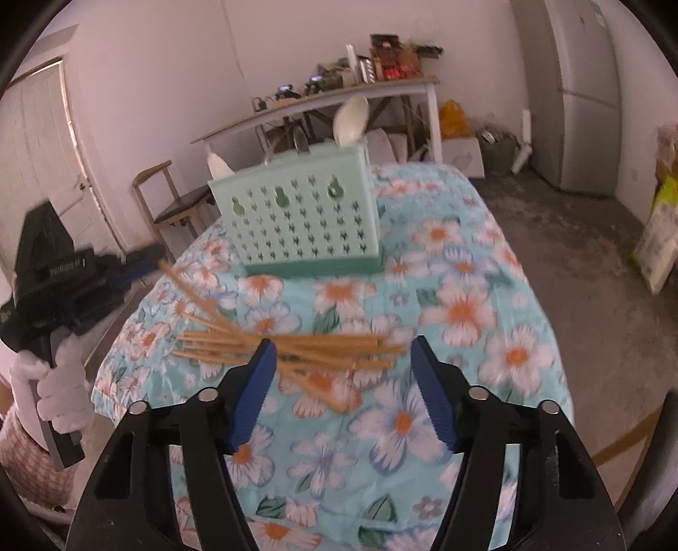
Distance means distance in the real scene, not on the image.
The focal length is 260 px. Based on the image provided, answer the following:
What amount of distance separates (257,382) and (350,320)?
156 millimetres

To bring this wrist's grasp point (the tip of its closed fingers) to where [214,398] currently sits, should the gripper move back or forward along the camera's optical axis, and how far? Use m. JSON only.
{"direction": "back", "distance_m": 0.059}

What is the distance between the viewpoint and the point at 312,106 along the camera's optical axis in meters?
0.882

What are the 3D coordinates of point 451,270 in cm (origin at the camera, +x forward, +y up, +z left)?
(25.8, 1.0, -11.1)

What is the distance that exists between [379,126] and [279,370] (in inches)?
76.47

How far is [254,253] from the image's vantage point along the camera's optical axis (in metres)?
0.313

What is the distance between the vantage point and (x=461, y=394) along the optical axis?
7.4cm

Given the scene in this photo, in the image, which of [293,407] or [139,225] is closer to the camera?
[293,407]

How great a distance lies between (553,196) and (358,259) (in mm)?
1790

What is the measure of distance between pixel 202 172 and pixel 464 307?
207.3 centimetres

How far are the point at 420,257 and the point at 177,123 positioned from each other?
6.685 feet

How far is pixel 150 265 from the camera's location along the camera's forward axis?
166 mm

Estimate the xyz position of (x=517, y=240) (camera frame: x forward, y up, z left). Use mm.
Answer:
(1041, 189, -823)

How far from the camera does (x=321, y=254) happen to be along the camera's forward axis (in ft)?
0.971

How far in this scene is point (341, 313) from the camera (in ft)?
0.820

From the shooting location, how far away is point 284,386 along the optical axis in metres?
0.198

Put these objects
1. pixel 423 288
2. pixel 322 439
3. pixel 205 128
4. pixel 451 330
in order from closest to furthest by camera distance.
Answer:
pixel 322 439 < pixel 451 330 < pixel 423 288 < pixel 205 128

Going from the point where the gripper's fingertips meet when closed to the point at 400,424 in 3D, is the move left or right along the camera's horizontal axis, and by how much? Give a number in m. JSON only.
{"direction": "right", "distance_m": 0.037}

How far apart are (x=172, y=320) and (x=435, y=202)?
41.6cm

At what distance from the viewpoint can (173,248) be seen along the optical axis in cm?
149.8

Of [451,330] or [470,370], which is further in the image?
[451,330]

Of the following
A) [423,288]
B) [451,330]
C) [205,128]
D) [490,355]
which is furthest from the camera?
[205,128]

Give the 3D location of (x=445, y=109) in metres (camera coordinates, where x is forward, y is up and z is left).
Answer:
(1.476, 1.218, -0.716)

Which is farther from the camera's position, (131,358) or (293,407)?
(131,358)

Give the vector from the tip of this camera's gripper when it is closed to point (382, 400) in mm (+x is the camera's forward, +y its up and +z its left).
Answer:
(44, -51, -26)

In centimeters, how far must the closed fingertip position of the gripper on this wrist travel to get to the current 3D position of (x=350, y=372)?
7.9

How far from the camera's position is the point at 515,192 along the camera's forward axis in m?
1.395
